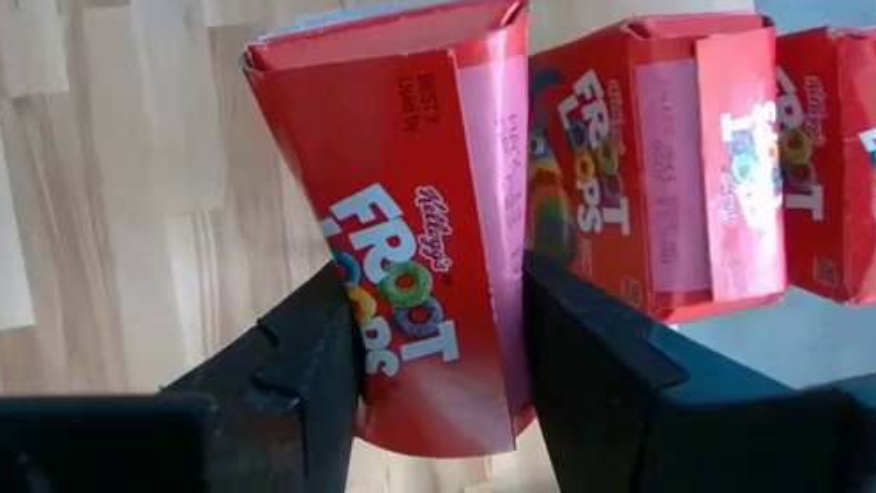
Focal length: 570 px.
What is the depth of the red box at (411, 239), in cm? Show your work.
Real size ≈ 6.9 cm
Edges: (383, 12), (438, 456)
Size in pixels = √((438 - 383)² + (456 - 12)²) = 447 px
Depth = focal length × real size / size in pixels = 570 × 6.9 / 447 = 8.8 cm
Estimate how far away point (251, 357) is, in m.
0.066
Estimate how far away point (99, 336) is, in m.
0.372
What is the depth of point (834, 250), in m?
0.153
